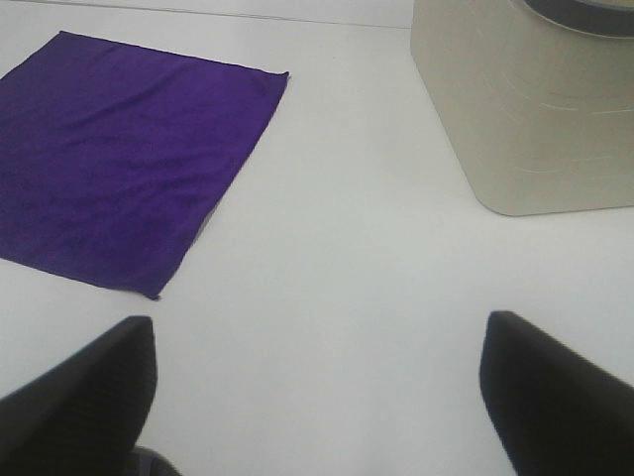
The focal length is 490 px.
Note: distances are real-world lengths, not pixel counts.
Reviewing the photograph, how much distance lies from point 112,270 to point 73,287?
31mm

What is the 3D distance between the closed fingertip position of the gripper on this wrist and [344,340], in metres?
0.26

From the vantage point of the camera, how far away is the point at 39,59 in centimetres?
57.9

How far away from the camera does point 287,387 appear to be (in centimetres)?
35.1

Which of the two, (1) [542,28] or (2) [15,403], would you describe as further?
(1) [542,28]

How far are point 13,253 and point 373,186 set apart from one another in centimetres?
31.8

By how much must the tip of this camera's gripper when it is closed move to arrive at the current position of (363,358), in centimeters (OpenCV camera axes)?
(3.4, 7.0, 24.5)

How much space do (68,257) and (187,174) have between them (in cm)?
12.8

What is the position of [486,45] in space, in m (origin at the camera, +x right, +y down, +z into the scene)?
(0.135, -0.140, 0.397)

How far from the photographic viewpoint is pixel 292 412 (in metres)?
0.34

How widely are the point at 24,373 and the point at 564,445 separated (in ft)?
1.23

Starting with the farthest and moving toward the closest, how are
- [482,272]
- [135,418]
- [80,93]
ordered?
1. [80,93]
2. [482,272]
3. [135,418]

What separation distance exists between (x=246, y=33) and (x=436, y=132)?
28.2 centimetres

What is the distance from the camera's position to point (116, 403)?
0.325 feet

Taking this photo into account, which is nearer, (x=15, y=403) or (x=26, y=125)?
(x=15, y=403)

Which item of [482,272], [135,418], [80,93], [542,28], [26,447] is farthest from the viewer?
[80,93]

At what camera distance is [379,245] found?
43.2cm

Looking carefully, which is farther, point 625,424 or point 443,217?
point 443,217

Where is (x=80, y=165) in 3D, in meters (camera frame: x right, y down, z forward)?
(-0.227, -0.053, 0.479)

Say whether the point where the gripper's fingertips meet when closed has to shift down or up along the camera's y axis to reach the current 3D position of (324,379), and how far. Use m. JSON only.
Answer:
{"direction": "down", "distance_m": 0.082}

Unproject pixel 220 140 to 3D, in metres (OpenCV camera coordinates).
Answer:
(-0.099, -0.083, 0.508)

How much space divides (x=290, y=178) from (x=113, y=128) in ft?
0.64

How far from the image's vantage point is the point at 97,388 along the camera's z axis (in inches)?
3.61

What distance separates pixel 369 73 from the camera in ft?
1.93

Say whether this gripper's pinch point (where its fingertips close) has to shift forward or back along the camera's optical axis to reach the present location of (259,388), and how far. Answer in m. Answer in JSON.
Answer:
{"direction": "forward", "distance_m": 0.230}

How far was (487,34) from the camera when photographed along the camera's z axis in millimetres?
392

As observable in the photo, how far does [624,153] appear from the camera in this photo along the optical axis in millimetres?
394
